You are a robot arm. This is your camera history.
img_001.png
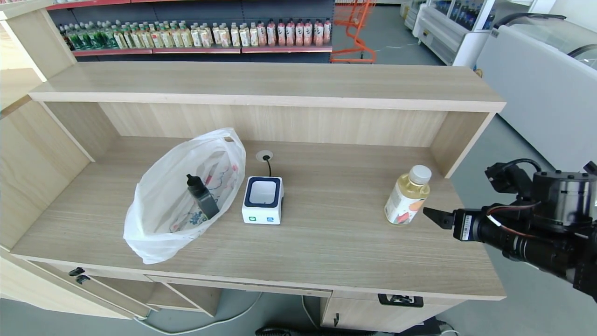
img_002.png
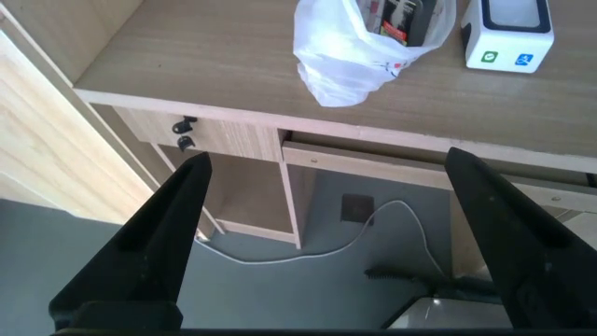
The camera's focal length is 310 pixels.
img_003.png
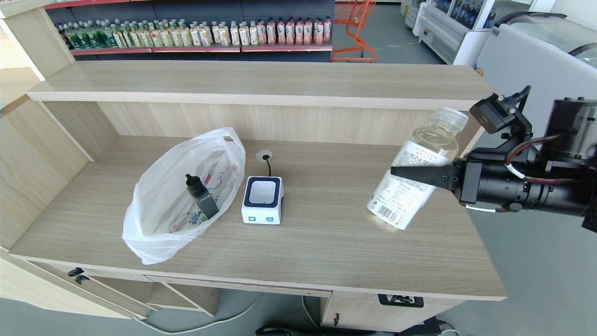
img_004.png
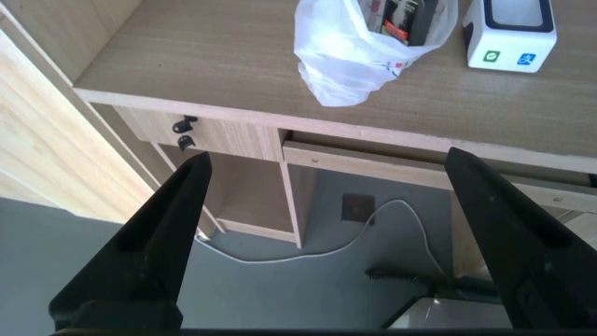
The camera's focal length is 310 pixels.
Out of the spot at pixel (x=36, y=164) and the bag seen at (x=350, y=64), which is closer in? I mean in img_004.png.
The bag seen at (x=350, y=64)
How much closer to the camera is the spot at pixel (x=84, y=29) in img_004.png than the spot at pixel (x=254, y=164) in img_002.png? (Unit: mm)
612mm
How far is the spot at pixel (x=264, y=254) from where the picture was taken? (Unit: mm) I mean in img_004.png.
1047mm
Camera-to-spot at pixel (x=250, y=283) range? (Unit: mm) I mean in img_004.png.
1002mm
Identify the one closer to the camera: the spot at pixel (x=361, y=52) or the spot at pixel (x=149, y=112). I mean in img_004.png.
The spot at pixel (x=361, y=52)
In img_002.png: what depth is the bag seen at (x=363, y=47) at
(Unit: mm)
342mm
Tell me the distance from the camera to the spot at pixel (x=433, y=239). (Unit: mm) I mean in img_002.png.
1040mm
